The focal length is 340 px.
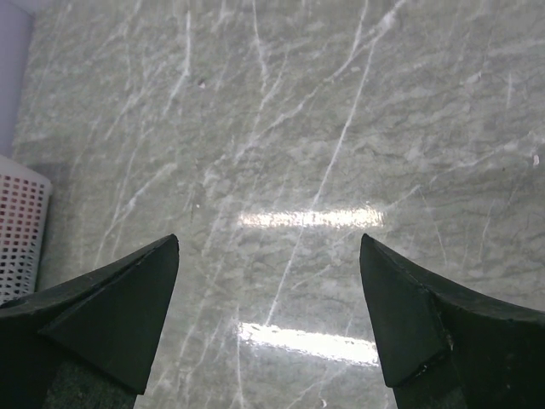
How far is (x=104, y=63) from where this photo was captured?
55.3 cm

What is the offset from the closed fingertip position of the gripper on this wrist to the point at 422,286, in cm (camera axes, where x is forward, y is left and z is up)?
(-6.1, -4.3, -0.4)

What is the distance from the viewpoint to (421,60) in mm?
301

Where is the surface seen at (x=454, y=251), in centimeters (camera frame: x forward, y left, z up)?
(26.4, -13.9, -3.9)

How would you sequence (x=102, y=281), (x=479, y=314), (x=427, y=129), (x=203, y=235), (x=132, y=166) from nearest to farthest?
(x=479, y=314)
(x=102, y=281)
(x=427, y=129)
(x=203, y=235)
(x=132, y=166)

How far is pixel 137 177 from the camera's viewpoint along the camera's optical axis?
18.24 inches

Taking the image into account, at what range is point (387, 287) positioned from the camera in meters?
0.109

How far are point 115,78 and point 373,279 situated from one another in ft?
1.806

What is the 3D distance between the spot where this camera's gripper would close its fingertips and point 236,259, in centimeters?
22.0

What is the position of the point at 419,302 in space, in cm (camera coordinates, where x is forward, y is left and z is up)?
(8.5, -3.6, -2.5)

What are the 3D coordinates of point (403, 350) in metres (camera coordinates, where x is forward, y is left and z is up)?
(0.096, -0.036, -0.043)

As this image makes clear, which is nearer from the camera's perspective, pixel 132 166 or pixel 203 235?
pixel 203 235

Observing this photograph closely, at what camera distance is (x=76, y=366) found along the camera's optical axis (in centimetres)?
7.6

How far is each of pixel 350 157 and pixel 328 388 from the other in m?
0.210

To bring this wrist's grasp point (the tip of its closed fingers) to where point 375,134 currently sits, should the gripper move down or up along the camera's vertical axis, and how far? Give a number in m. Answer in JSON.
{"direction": "up", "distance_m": 0.082}

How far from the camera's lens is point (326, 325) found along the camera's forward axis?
0.303 meters

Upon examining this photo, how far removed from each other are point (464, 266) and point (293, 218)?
0.156 m

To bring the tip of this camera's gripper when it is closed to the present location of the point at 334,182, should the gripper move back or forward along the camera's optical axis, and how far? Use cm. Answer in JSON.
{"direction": "forward", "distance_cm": 17.3}

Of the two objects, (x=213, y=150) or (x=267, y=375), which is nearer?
(x=267, y=375)

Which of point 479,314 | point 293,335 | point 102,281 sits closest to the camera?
point 479,314

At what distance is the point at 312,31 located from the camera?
363 millimetres

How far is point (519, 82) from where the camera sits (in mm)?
261

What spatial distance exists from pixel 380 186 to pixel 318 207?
0.061m

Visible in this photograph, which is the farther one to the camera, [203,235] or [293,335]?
[203,235]

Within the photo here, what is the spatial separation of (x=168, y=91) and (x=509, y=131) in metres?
0.403

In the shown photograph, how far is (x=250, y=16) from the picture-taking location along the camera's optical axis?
1.348 feet

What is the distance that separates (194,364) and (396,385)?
0.318 meters
